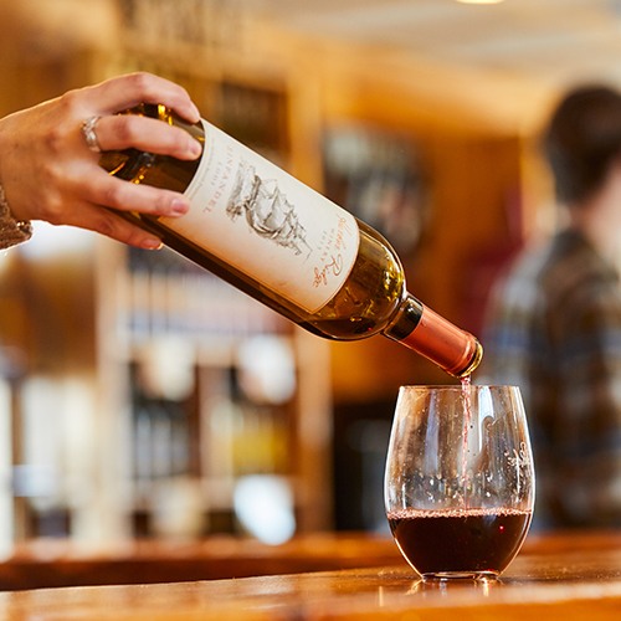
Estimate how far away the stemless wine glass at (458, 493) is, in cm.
124.4
